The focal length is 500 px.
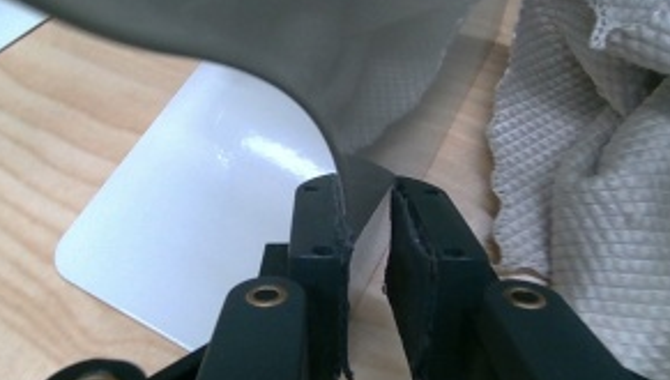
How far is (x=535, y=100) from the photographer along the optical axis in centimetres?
13.9

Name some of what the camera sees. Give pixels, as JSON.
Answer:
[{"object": "crumpled grey-white cloth", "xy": [666, 155]}]

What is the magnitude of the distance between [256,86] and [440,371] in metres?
0.118

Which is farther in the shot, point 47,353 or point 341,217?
point 47,353

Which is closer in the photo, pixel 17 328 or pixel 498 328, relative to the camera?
pixel 498 328

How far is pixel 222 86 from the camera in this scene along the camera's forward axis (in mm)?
170

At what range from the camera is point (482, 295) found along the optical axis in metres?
0.077

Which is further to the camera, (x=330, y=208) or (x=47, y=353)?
(x=47, y=353)

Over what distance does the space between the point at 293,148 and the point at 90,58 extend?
90mm

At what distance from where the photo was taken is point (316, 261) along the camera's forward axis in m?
0.077

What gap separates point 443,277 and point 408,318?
15 millimetres

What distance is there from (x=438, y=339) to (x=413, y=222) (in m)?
0.023

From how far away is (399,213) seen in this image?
9.8 centimetres

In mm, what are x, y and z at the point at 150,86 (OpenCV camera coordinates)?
(-64, -36, 174)

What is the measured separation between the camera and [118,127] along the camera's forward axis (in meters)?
0.165

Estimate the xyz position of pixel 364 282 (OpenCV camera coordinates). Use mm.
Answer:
(7, 22, 120)

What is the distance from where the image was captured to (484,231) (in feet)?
0.428

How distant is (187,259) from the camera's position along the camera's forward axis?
0.139m
